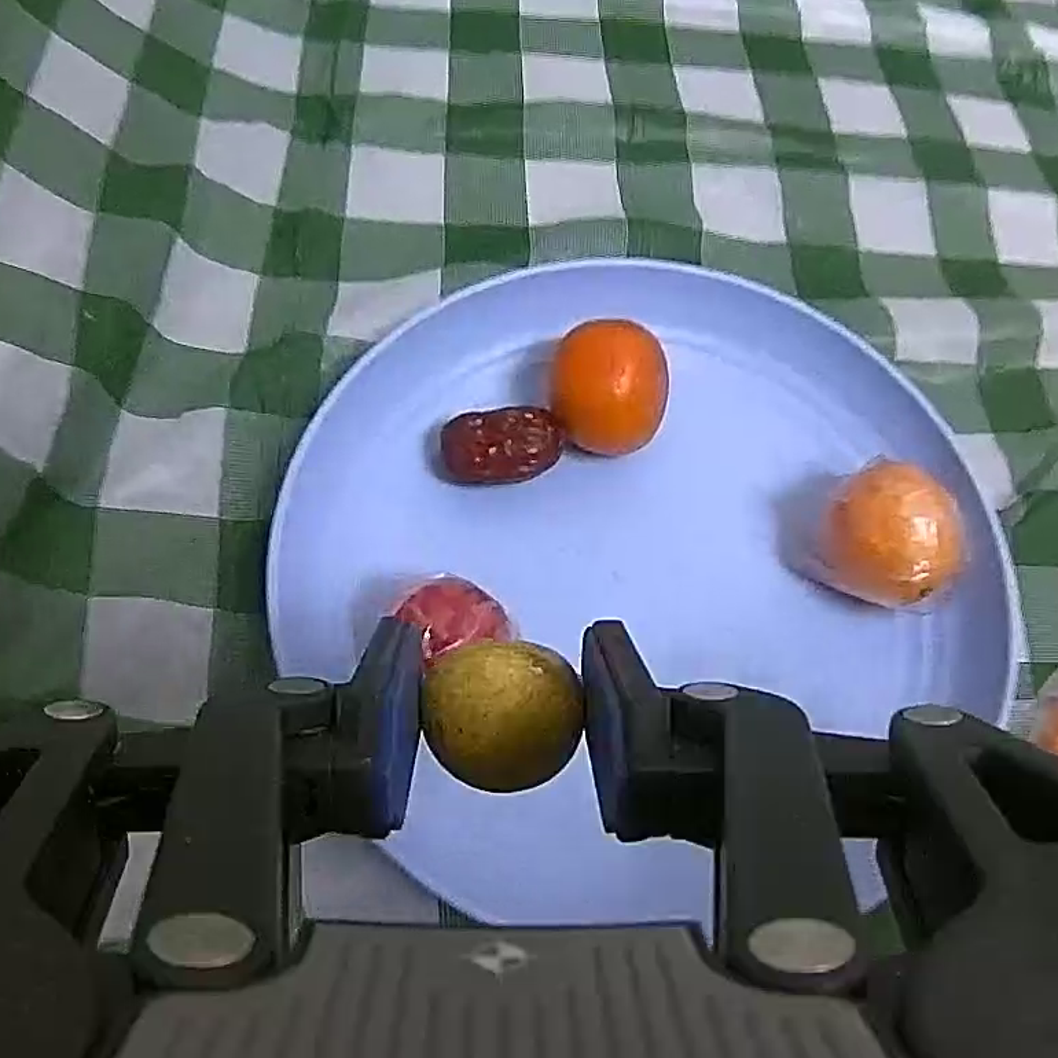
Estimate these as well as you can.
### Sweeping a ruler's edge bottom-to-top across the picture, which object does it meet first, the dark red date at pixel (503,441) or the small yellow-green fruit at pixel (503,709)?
The small yellow-green fruit

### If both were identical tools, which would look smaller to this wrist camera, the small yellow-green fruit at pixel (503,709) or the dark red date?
The dark red date

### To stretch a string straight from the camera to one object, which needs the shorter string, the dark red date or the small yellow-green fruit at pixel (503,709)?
The small yellow-green fruit

